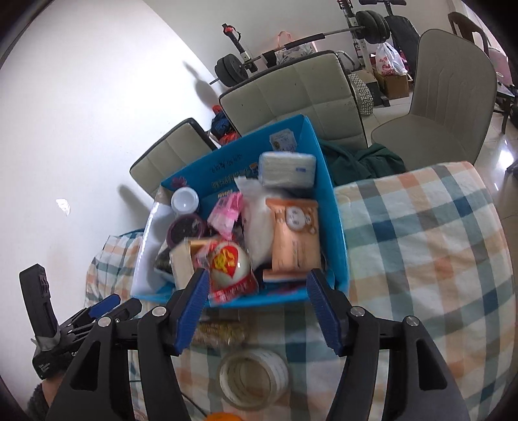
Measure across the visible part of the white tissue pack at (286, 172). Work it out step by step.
Actual size ~ 4.5 cm
Endpoints: (285, 189), (288, 151)
Apparent size = sqrt((288 - 285)**2 + (189 - 151)**2) = 38 px
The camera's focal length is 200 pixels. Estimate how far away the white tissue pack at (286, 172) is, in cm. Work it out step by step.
Distance = focal length * actual size / apparent size = 200 * 4.5 / 38 = 23.7 cm
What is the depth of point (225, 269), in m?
0.201
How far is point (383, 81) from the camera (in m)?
1.102
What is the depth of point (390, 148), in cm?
59.3
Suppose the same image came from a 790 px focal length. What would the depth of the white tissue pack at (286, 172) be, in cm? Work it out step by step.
Distance = focal length * actual size / apparent size = 790 * 4.5 / 38 = 93.6 cm
